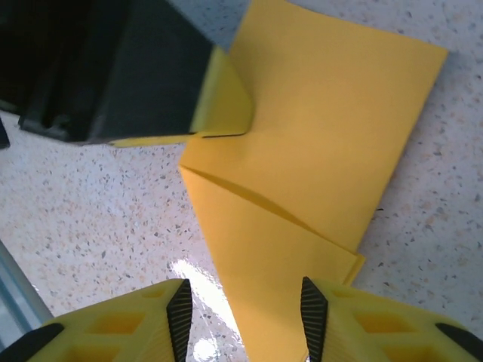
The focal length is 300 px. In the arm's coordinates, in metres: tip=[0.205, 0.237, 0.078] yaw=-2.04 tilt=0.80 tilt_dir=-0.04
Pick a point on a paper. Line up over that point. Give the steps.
Paper: pixel (339, 88)
Where the gripper would land: (289, 282)
Offset right in the image: about 0.031 m
Offset up in the image: about 0.089 m
Image right, in the arm's axes = (cos(yaw), sin(yaw)) = (cos(-2.04), sin(-2.04)) = (-0.452, -0.892)
Image up, in the arm's axes = (-sin(yaw), cos(yaw)) = (0.892, -0.452)
Move = offset right * image right + offset up * image up = 0.031 * (-0.452, -0.892) + 0.089 * (0.892, -0.452) = (0.065, -0.068) m
Target = tip + move = (0.205, 0.237) + (0.065, -0.068) = (0.270, 0.169) m
Length of the move = sqrt(0.065^2 + (-0.068)^2) = 0.094 m
Lined up to begin with (within 0.02 m)? 0.094 >= 0.02, so no
